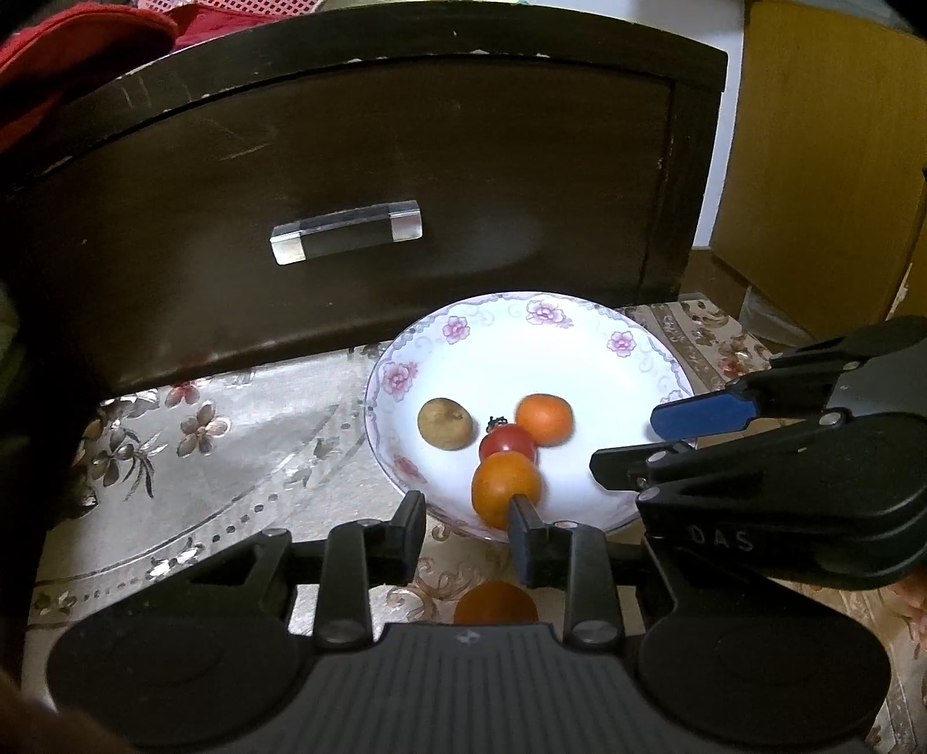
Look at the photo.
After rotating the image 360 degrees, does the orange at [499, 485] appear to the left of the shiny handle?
no
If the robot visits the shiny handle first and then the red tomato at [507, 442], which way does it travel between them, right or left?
right
